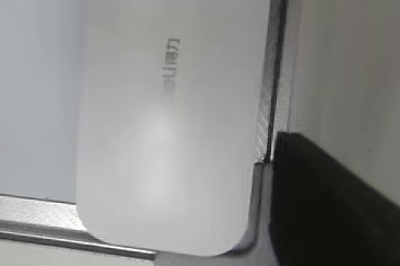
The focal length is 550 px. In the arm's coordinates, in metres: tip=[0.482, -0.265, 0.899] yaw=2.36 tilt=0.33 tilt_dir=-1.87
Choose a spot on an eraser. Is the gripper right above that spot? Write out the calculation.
Eraser: at (173, 62)
Spot straight below the gripper: (152, 98)
Gap right in the picture ≈ 0.008 m
Gap up in the picture ≈ 0.013 m
Picture right, in the arm's axes = (cos(yaw), sin(yaw)) = (cos(2.36), sin(2.36)) = (-0.710, 0.704)
Picture up, in the arm's axes = (-sin(yaw), cos(yaw)) = (-0.704, -0.710)
Move = gap right × picture right + gap up × picture up = 0.008 × (-0.710, 0.704) + 0.013 × (-0.704, -0.710) = (-0.015, -0.004) m
Target = tip + move = (0.482, -0.265) + (-0.015, -0.004) = (0.467, -0.269) m
Distance to move = √((-0.015)² + (-0.004)²) = 0.016 m
Lined up (within 0.02 m)? 0.016 < 0.02, so yes
